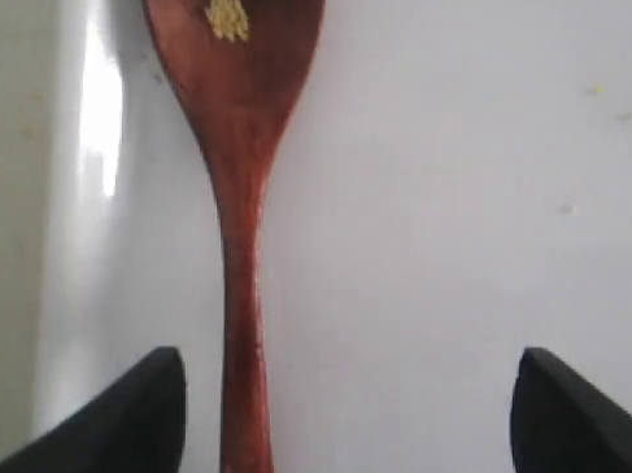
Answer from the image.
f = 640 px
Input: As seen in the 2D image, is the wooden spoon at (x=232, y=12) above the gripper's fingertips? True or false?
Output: True.
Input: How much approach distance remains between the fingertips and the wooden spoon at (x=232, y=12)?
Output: 6.7 centimetres.
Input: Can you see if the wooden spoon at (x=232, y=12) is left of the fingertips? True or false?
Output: True.
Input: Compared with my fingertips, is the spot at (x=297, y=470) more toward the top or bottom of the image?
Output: Bottom.
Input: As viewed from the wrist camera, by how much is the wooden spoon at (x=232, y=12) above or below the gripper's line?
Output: 6.7 centimetres up.
